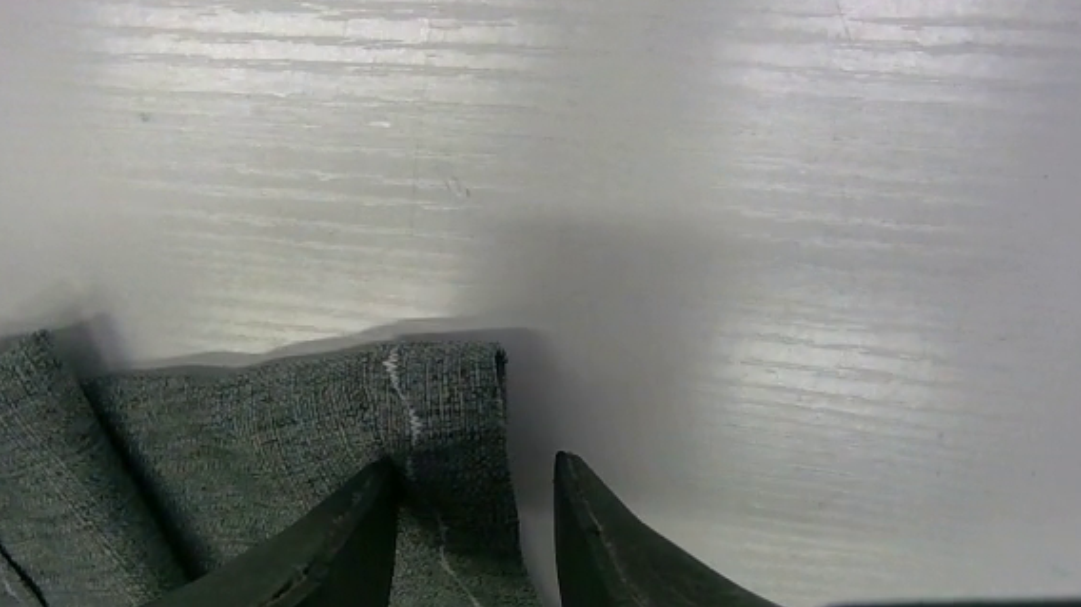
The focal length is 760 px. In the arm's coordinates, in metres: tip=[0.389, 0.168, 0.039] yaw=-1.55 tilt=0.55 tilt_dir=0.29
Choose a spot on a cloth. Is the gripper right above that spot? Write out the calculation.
Cloth: at (54, 503)
Going straight down, the gripper lands at: (474, 473)
Error right in the picture ≈ -0.090 m
Error up in the picture ≈ -0.009 m
Picture right, in the arm's axes = (cos(yaw), sin(yaw)) = (cos(-1.55), sin(-1.55)) = (0.021, -1.000)
Picture up, in the arm's axes = (-sin(yaw), cos(yaw)) = (1.000, 0.021)
Move = error right × picture right + error up × picture up = -0.090 × (0.021, -1.000) + (-0.009) × (1.000, 0.021) = (-0.011, 0.090) m
New position = tip + move = (0.389, 0.168) + (-0.011, 0.090) = (0.378, 0.258) m
Distance to move = √((-0.011)² + 0.090²) = 0.091 m
Lined up (within 0.02 m)? 0.091 ≥ 0.02, so no
